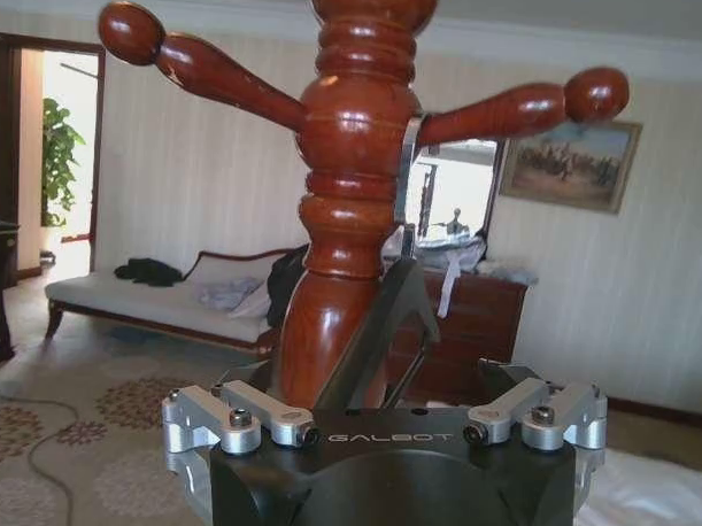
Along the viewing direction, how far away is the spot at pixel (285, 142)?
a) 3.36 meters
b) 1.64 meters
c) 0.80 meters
a) 3.36 meters
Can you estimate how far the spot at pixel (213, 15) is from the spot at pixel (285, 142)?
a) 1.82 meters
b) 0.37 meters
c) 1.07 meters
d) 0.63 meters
c) 1.07 meters
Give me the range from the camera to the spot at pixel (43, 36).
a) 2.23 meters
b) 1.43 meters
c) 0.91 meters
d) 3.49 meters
d) 3.49 meters
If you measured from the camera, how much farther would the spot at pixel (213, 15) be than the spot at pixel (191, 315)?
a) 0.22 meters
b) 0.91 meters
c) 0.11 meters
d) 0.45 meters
d) 0.45 meters
